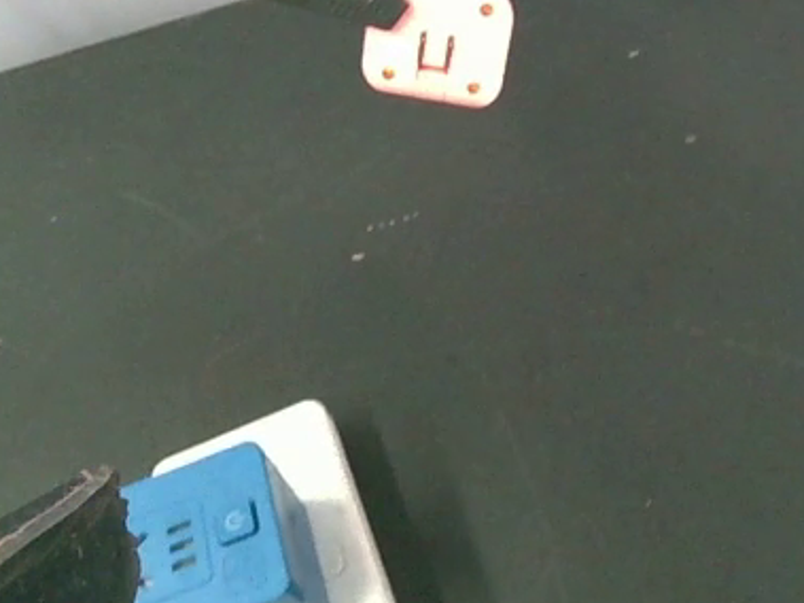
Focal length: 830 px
To get the pink plug at pixel (438, 43) to the blue cube at pixel (217, 570), which way does it have to go in the frame: down or up?
A) down
B) up
Answer: A) down
To get the blue cube at pixel (217, 570) over to the pink plug at pixel (438, 43), would it have to go right or left in the image?
A) left
B) right
Answer: B) right
